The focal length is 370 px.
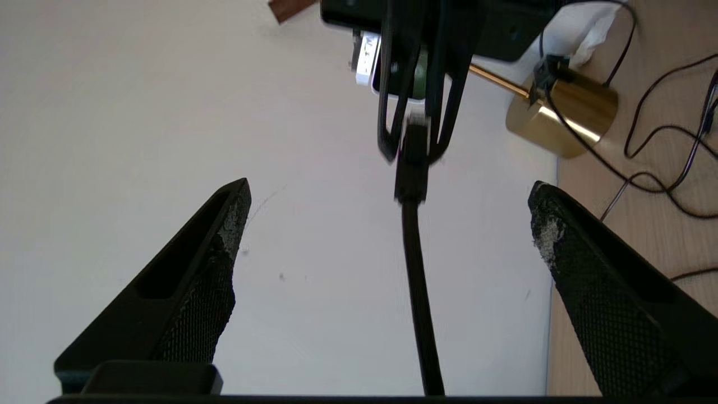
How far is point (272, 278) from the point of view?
39.3 cm

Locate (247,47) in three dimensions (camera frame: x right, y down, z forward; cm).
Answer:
(-15.1, -21.5, 49.3)

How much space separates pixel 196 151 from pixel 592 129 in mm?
551

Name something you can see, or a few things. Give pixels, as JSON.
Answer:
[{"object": "thick black ethernet cable", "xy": [418, 291]}]

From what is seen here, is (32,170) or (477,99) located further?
(477,99)

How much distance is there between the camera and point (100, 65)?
0.424 meters

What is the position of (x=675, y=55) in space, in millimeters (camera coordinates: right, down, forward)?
(423, -201, 481)

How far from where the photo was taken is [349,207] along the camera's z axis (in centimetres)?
45.3

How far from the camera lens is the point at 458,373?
0.408 metres

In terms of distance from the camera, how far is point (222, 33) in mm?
490

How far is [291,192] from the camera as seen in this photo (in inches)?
17.32

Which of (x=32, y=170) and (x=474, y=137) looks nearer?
(x=32, y=170)

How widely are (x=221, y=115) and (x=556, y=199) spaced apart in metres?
0.437

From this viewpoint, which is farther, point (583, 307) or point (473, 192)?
point (473, 192)

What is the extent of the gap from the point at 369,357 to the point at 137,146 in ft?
1.131

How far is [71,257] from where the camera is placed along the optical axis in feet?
1.136

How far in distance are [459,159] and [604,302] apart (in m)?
0.488

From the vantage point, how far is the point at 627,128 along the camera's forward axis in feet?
1.678
